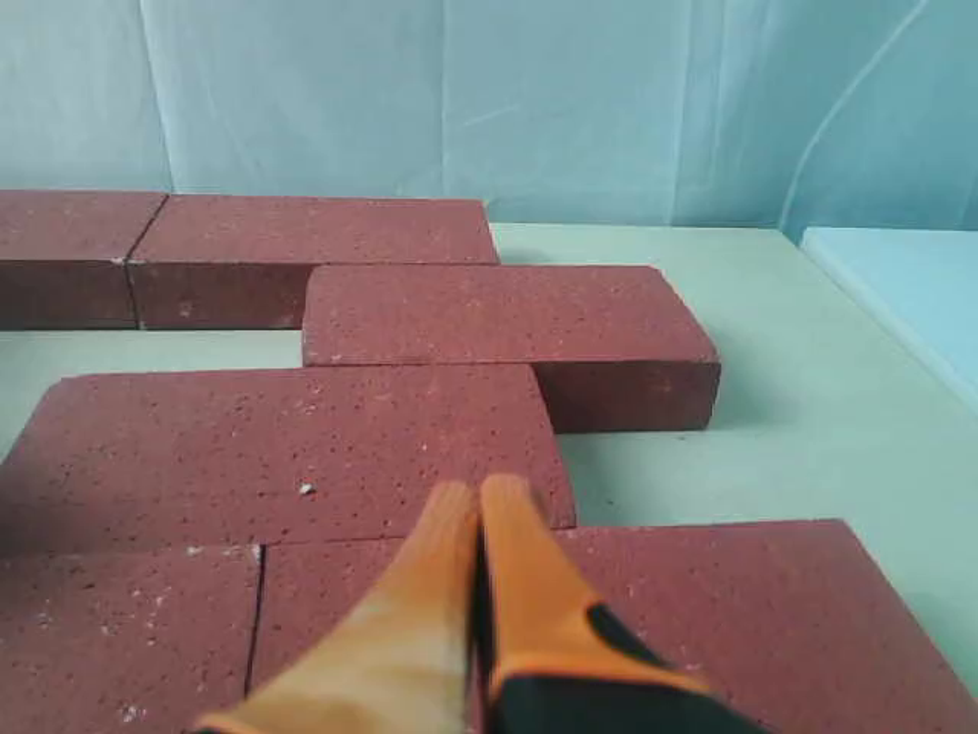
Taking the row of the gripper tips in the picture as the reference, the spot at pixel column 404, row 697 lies below it.
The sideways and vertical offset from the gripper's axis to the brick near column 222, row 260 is 16.4 centimetres to the left and 5.2 centimetres down.
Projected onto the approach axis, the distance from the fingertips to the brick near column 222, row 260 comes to 36.7 centimetres.
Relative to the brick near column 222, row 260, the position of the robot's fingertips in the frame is lower.
